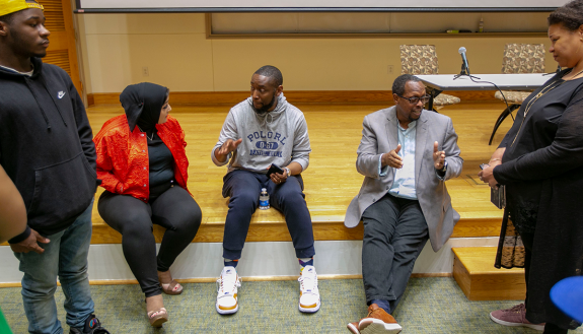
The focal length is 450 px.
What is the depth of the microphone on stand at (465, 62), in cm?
342.9
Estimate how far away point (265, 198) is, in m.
2.457
